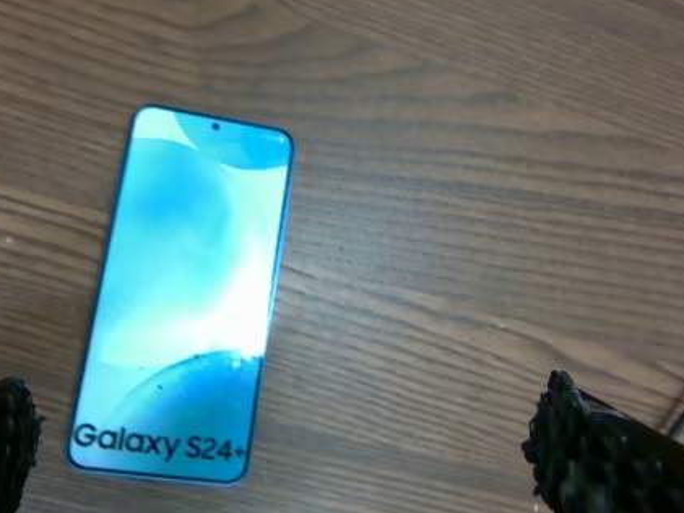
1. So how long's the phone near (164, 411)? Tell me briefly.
Looks like 156 mm.
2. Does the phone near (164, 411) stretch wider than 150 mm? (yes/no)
No
